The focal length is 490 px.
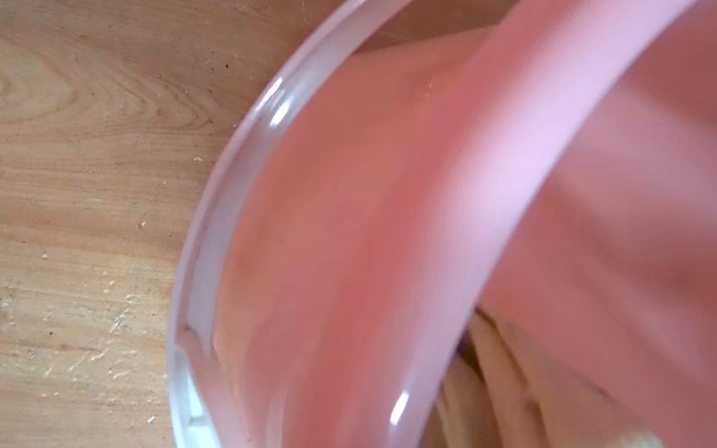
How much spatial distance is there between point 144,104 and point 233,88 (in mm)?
50

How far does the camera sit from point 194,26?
0.28 m

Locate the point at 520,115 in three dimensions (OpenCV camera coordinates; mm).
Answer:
(20, -13, 65)

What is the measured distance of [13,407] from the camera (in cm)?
24.8

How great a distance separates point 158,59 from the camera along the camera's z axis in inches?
10.71

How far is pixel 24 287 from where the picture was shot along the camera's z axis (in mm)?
251

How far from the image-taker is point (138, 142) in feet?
0.88

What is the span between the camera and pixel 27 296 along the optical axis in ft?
0.82

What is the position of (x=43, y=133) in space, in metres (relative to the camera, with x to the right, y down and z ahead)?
(-0.170, -0.046, 0.256)

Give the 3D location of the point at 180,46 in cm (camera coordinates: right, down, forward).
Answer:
(-10.2, -9.5, 27.6)

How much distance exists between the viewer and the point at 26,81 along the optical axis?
25.4cm

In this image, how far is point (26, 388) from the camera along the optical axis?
25.0cm

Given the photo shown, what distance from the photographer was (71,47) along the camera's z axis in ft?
0.85
